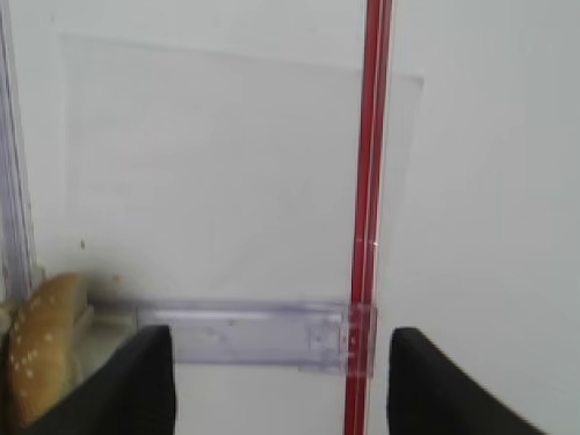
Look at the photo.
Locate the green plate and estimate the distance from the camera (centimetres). not visible
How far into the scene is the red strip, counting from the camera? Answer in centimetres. approximately 26.8 cm
